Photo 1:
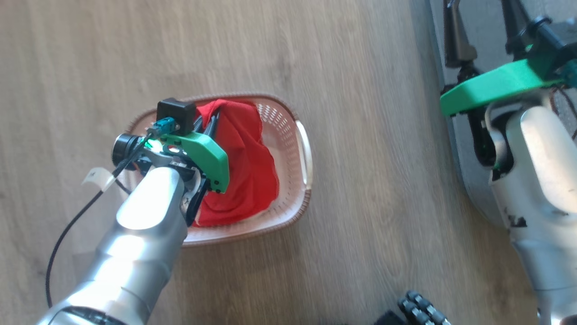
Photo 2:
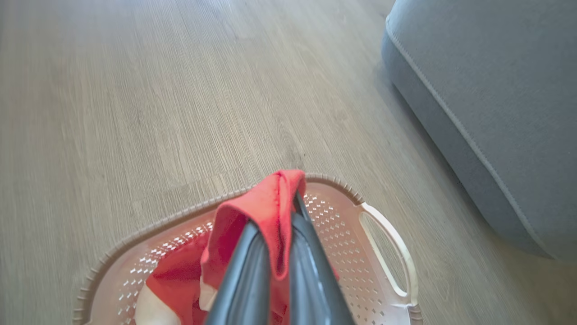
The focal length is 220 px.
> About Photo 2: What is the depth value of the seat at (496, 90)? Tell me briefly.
About 0.320 metres.
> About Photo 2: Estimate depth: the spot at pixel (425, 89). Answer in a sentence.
I'd say 0.425 metres.
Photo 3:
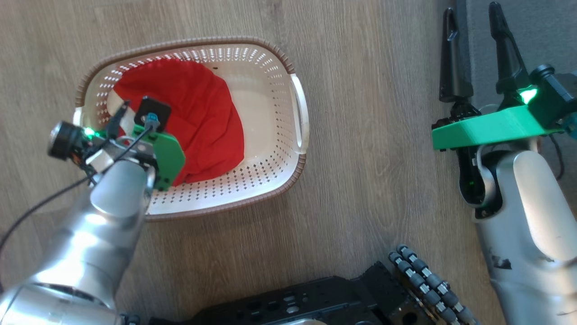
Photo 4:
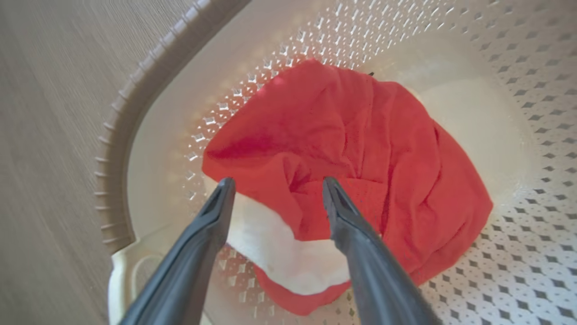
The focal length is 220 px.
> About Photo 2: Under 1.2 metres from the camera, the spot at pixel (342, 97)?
Yep
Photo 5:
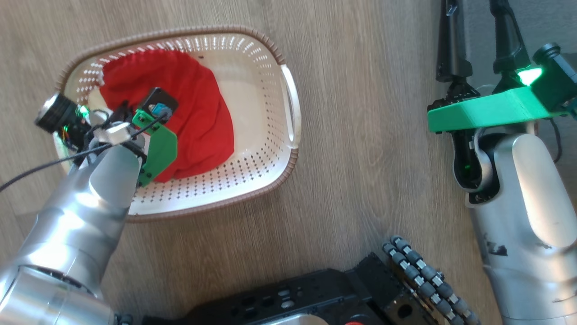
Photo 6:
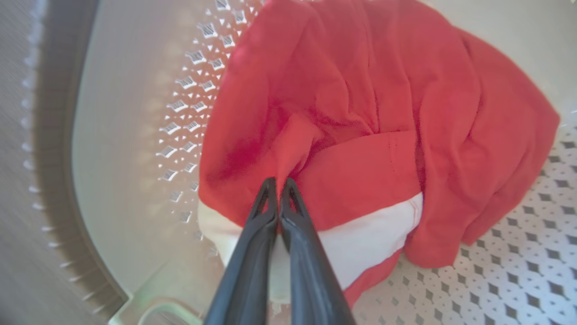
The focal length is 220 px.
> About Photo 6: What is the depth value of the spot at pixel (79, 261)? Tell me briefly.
About 0.084 metres from the camera.
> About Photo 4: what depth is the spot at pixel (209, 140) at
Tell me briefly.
Approximately 0.136 metres.
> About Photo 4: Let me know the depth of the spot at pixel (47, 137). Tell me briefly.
0.302 metres, roughly.
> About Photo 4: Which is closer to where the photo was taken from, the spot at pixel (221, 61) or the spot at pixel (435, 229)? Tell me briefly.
the spot at pixel (221, 61)
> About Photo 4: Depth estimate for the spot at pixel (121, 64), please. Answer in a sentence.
It's roughly 0.276 metres from the lens.
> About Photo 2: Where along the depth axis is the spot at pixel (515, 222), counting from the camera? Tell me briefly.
Approximately 0.351 metres.
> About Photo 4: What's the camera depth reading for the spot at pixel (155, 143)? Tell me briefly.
Close to 0.110 metres.
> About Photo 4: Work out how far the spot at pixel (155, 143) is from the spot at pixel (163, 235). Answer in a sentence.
They're about 0.052 metres apart.
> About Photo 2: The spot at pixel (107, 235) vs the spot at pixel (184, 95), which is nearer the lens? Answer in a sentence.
The spot at pixel (107, 235) is in front.
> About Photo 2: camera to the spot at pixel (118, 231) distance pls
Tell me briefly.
Approximately 0.323 metres.
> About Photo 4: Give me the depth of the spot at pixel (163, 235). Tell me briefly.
Close to 0.122 metres.
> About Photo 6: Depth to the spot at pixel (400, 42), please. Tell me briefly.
Close to 0.120 metres.
